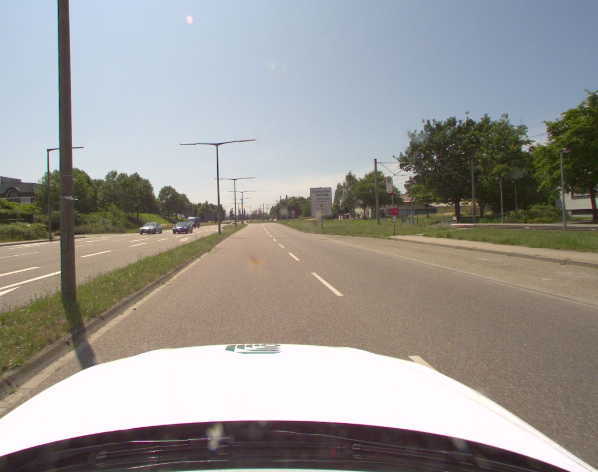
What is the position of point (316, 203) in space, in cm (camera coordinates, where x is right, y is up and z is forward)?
(159, 369, 3875)

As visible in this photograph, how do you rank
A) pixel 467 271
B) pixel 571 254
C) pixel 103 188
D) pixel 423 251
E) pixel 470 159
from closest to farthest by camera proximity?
pixel 467 271 → pixel 571 254 → pixel 423 251 → pixel 470 159 → pixel 103 188

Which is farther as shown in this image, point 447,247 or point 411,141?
point 411,141

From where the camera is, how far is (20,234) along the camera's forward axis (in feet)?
87.0

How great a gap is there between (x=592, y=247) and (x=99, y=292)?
1457 cm

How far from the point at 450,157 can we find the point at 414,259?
1328 inches

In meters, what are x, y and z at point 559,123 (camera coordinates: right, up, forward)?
(22.45, 9.94, 33.13)

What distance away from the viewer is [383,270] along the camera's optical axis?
10.6 meters

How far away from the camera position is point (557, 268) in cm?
1011

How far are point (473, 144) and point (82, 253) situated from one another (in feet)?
140

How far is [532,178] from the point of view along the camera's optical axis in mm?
37809

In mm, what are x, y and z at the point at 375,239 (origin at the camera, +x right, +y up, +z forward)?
(4936, -162, 23994)

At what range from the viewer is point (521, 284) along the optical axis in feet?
27.6

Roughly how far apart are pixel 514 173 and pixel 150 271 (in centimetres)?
4068

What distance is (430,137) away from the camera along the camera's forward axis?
44221mm

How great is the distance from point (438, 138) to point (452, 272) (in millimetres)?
37617

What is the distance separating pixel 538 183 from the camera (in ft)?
130

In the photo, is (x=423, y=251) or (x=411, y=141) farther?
(x=411, y=141)

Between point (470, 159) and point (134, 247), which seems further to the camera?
point (470, 159)

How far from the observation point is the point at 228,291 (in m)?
7.12

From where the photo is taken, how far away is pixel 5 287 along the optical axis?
7.07 meters

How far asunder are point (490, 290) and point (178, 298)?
638cm

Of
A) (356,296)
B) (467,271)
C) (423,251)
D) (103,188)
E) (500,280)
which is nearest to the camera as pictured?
(356,296)
